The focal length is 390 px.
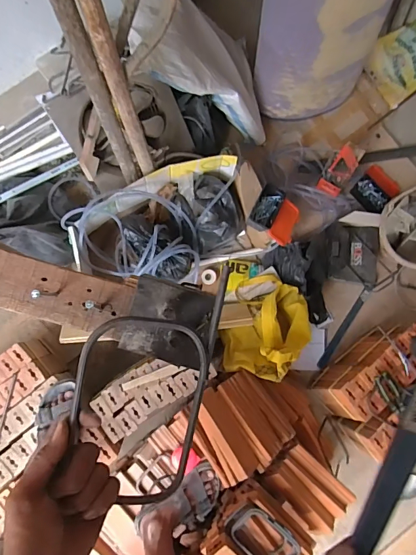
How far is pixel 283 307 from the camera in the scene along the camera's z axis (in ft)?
4.273

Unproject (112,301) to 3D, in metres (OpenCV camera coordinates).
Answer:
(-0.101, 0.025, 0.418)

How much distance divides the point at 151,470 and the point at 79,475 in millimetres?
878

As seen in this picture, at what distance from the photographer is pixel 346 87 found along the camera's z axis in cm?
138.1

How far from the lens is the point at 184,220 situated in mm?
1240

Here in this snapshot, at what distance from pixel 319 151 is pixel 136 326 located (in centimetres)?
124.7

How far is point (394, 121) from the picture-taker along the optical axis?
155.8 centimetres

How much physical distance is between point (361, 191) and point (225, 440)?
0.989m

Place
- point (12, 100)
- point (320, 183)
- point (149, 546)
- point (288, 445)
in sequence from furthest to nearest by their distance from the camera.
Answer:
point (320, 183), point (12, 100), point (288, 445), point (149, 546)

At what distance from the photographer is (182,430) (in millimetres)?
1110

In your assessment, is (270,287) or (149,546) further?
(270,287)

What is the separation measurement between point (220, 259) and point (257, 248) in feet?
0.458

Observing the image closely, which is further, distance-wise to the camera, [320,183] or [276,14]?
[320,183]

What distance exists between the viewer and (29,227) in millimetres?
1116

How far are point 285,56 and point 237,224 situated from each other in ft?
1.710

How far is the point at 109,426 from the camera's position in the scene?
3.524 ft

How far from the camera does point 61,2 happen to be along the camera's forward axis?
2.260 feet

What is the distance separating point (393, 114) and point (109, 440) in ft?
5.066

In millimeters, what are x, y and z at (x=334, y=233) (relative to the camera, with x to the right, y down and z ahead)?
(444, -155, 1379)

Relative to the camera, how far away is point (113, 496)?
13.06 inches

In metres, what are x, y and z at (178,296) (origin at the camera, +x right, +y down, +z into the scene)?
(-0.031, 0.020, 0.412)

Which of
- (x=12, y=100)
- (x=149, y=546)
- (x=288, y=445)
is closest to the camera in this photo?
(x=149, y=546)
